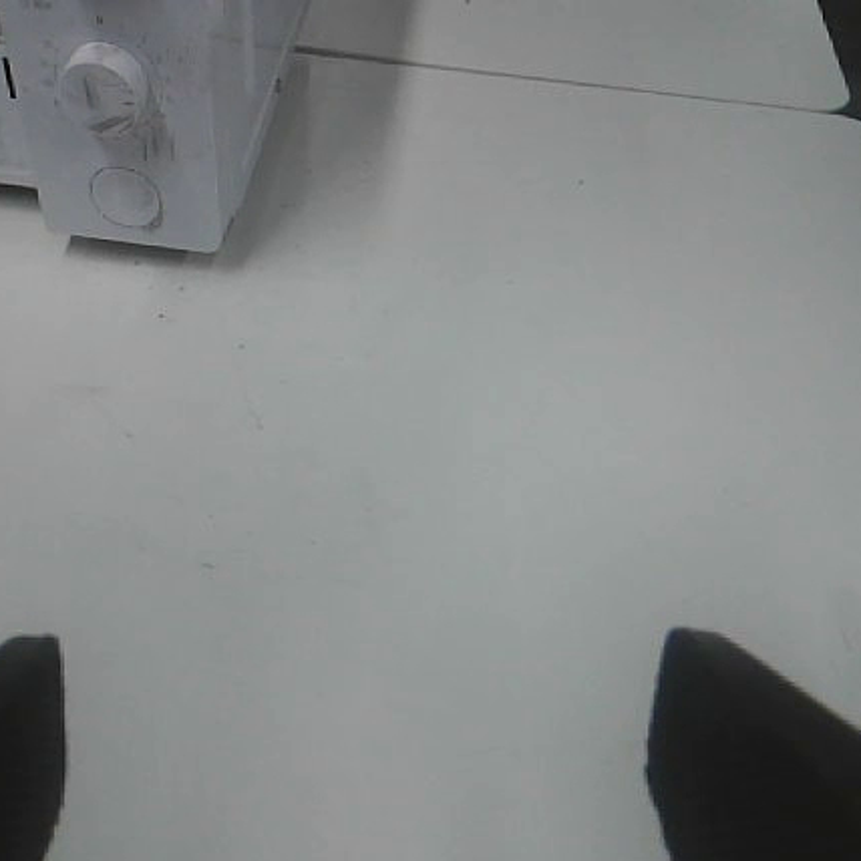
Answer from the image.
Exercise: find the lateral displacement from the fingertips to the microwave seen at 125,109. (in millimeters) 96 millimetres left
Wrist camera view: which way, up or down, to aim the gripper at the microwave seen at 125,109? Up
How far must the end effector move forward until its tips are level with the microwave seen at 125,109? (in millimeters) 374 millimetres
